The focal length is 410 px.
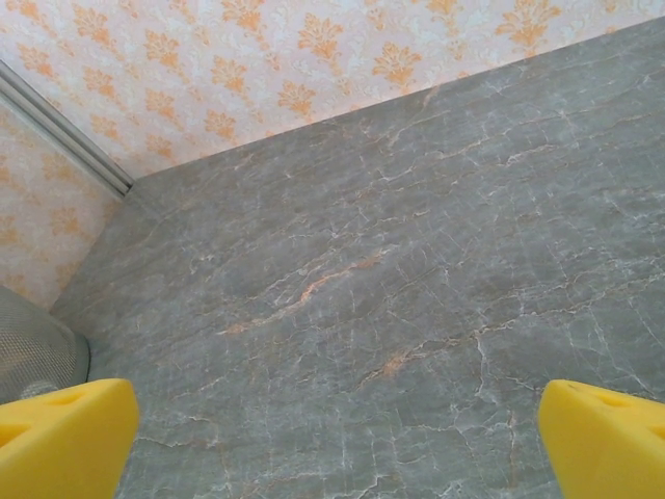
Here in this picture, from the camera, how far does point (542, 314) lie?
0.263 metres

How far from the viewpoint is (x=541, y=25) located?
1.346 feet

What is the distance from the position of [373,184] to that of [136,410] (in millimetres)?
352

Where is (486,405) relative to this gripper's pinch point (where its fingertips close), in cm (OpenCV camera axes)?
(9.1, 6.2, 15.2)

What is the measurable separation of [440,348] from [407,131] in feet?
0.853

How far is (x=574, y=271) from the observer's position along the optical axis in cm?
27.0

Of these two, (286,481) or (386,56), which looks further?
(386,56)

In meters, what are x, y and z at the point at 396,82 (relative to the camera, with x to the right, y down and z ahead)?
(0.073, -0.200, 0.495)

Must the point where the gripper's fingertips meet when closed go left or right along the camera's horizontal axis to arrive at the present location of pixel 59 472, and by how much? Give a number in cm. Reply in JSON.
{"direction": "left", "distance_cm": 4.8}

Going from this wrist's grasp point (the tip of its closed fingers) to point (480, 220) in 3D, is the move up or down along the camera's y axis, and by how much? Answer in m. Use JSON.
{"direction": "up", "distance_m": 0.056}

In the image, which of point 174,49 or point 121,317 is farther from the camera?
point 174,49

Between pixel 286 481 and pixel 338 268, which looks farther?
pixel 338 268

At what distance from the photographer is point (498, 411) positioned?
241 mm

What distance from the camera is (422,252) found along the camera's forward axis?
339 millimetres

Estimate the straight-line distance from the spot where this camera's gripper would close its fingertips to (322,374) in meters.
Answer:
0.227

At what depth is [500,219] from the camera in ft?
1.057

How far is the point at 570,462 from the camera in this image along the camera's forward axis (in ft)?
0.272

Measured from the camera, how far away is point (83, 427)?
2.96 inches

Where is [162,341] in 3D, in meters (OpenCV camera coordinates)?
(-0.182, 0.100, 0.423)

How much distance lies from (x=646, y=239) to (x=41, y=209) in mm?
799

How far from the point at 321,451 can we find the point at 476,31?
1.408 feet

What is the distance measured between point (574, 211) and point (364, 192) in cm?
19.3

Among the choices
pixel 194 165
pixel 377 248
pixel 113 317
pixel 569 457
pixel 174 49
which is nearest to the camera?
pixel 569 457

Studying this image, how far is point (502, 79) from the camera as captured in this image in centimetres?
42.9

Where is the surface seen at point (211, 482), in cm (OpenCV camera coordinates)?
(-9.3, 17.5, 29.8)

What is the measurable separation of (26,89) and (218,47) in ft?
1.185

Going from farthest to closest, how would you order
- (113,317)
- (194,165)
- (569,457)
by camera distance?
(194,165) > (113,317) > (569,457)
